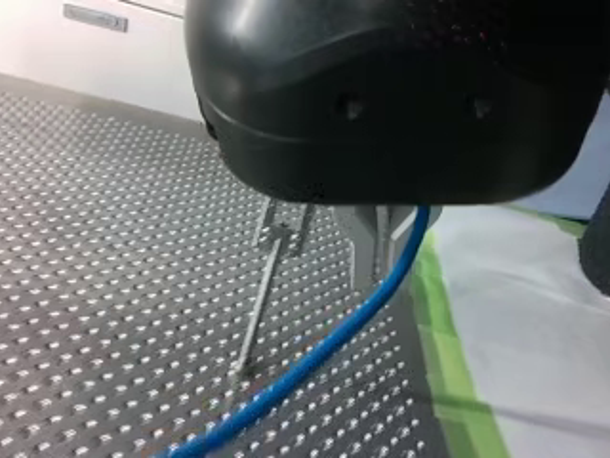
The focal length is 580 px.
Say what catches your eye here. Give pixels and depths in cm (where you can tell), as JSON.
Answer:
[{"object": "cable", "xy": [309, 367]}, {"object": "clip", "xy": [279, 235], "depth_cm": 37.1}]

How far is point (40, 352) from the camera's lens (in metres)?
0.393

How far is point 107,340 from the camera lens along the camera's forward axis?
417mm

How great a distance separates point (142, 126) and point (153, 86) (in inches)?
20.13

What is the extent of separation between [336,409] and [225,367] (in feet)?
0.282

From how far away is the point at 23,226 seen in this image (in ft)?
1.659

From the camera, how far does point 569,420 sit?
475 mm

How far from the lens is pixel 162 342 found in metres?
0.428

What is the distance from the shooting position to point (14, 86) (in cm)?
74.5

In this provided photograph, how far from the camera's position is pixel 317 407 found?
1.350 ft

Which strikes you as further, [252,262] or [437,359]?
[252,262]

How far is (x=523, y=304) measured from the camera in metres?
0.631

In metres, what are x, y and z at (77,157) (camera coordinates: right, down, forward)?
(-0.241, -0.076, 0.635)

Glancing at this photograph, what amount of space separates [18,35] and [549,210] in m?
1.033

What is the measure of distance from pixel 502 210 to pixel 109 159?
21.55 inches

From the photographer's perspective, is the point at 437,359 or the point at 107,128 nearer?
the point at 437,359

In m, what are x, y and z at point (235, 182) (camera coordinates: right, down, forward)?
(-0.081, -0.055, 0.685)
